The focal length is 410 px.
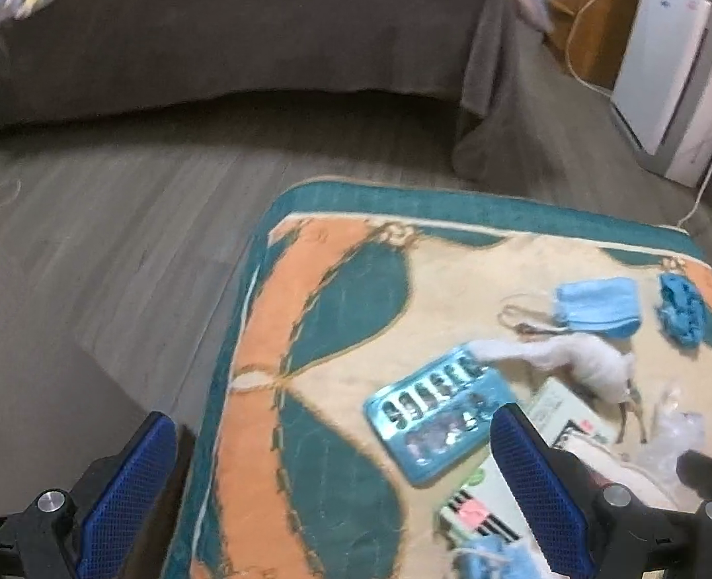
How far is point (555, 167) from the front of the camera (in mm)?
872

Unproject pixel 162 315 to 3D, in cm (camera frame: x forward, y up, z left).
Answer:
(58.0, -3.9, 29.8)

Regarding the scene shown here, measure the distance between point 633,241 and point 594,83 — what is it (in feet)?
4.618

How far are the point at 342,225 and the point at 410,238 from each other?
62 millimetres

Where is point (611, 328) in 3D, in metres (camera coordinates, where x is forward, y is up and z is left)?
(0.288, -0.030, -0.212)

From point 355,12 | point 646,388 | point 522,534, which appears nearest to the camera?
point 522,534

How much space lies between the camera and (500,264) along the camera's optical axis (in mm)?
351

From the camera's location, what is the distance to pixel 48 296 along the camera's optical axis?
594 mm

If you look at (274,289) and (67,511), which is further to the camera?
(274,289)

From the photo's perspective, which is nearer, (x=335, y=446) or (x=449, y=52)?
(x=335, y=446)

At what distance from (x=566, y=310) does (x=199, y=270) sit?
54.7cm

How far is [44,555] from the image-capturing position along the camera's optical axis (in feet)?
0.142

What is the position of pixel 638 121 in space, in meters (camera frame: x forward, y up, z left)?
(0.937, 0.512, -0.863)

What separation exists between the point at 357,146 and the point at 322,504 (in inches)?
30.69

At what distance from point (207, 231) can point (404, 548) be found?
2.042ft

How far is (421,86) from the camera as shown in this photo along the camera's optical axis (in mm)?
717

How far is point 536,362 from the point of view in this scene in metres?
0.272

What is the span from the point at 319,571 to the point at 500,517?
0.112 meters

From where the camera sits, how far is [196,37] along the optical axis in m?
0.713

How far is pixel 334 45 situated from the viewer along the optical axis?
693 mm

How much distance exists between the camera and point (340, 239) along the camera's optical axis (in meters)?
0.353

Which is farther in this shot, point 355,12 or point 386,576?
point 355,12

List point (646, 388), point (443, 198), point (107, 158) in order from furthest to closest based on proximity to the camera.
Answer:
1. point (107, 158)
2. point (443, 198)
3. point (646, 388)
